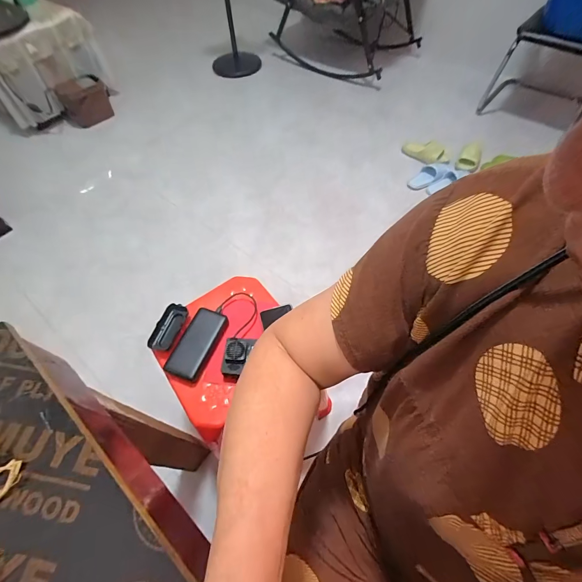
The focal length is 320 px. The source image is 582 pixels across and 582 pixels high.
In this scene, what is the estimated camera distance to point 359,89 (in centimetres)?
216.8

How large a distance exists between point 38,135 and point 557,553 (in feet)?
7.728

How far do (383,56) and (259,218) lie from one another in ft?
5.466

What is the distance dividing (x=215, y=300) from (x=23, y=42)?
171.8 centimetres

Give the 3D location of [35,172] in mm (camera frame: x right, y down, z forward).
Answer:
(-1358, -630, 1682)

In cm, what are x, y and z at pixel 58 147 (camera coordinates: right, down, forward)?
(-128.0, -79.0, 173.9)

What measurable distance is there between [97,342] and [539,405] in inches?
48.96

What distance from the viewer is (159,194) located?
4.697 feet

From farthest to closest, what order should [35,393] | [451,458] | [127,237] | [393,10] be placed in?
[393,10] → [127,237] → [35,393] → [451,458]

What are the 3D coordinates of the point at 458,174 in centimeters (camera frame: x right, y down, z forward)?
(82.0, -57.0, 155.2)

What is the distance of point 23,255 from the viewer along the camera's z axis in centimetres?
139.5

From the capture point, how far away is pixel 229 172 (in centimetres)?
194.7

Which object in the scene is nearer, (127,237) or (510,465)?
(510,465)

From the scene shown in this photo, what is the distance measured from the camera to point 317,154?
2168 millimetres

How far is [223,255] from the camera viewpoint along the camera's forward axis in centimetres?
137.4

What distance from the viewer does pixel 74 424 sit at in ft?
0.936

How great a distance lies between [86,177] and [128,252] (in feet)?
3.025

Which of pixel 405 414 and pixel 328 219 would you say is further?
pixel 328 219

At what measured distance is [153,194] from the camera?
4.616 feet

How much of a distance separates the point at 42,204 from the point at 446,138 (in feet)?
7.939

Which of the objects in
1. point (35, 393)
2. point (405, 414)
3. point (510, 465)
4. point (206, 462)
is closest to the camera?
point (510, 465)

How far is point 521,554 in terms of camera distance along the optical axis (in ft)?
0.657

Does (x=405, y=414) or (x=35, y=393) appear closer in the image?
(x=405, y=414)
